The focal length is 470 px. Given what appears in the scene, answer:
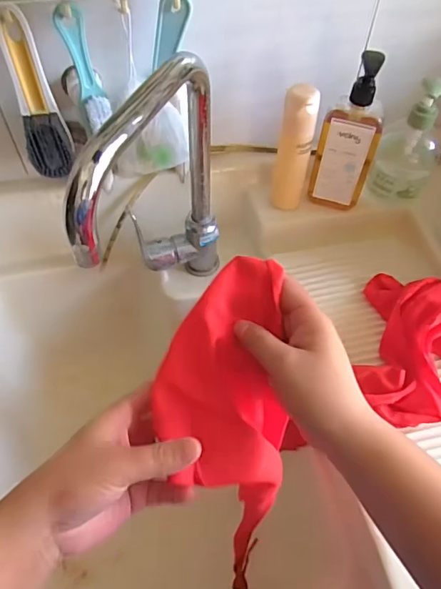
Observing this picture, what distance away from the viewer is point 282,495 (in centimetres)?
65.4

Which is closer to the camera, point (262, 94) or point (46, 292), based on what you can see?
point (262, 94)

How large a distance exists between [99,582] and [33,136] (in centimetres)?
58.1

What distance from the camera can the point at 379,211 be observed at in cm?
66.1

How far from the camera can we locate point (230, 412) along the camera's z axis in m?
0.333

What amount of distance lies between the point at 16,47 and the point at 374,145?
404 mm

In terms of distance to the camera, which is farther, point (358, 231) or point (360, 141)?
point (358, 231)

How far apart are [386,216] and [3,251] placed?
0.556 meters

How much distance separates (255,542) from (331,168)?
0.530 metres

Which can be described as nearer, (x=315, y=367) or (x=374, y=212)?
(x=315, y=367)

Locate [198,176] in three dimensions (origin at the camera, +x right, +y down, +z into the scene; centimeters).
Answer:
(-2.5, -13.3, 53.5)

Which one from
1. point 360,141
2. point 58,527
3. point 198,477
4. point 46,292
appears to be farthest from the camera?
point 46,292

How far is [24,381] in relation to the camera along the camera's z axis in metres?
0.707

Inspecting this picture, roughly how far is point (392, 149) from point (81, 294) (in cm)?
50.6

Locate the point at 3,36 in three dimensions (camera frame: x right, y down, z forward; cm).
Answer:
(-20.9, -24.8, 45.4)

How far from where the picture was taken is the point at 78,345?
2.485ft

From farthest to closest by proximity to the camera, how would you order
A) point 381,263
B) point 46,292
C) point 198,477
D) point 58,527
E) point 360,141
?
point 46,292 → point 381,263 → point 360,141 → point 198,477 → point 58,527

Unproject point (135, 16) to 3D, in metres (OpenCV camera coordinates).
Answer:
(-0.092, -0.301, 0.511)

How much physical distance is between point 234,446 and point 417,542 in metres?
0.127

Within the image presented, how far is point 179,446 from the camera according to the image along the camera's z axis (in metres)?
0.293

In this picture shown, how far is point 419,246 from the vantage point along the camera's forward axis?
631 millimetres

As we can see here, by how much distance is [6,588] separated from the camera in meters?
0.264

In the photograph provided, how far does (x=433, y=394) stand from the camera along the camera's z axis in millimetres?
492
